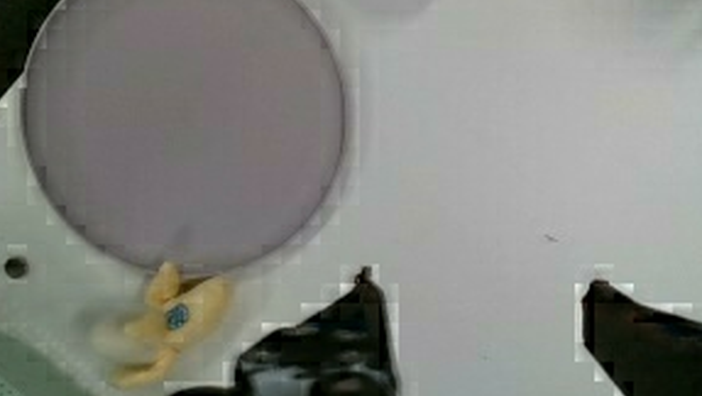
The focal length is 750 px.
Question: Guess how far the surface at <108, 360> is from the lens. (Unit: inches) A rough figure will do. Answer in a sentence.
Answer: From where the picture was taken, the surface at <108, 360> is about 22in away.

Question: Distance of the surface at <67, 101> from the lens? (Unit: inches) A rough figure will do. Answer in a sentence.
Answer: The surface at <67, 101> has a depth from the camera of 21in.

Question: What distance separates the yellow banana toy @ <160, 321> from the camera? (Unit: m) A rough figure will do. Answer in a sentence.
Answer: From the viewpoint of this photo, the yellow banana toy @ <160, 321> is 0.54m away.

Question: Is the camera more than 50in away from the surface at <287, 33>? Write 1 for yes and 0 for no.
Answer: 0

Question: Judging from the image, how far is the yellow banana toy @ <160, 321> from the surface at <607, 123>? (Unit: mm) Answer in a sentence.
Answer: From the yellow banana toy @ <160, 321> to the surface at <607, 123> it is 365mm.

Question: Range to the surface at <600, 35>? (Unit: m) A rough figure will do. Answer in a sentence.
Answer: The distance from the camera to the surface at <600, 35> is 0.58m.

